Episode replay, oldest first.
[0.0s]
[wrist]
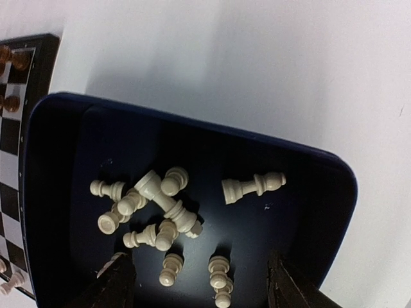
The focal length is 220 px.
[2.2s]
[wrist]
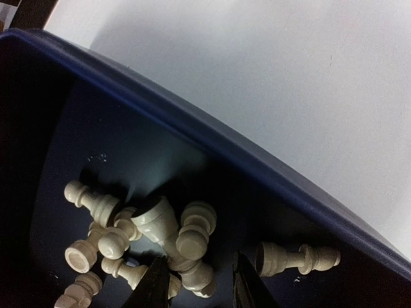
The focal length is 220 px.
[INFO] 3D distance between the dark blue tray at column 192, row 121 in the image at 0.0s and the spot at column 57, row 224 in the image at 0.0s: 5.6 inches
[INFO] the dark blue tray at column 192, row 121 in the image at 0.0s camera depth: 3.7 inches
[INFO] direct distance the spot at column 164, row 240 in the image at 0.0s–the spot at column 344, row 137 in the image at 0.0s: 5.9 inches
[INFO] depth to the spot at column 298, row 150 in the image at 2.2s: 3.6 inches
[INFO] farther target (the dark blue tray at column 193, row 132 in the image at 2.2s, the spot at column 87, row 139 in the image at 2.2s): the spot at column 87, row 139 in the image at 2.2s
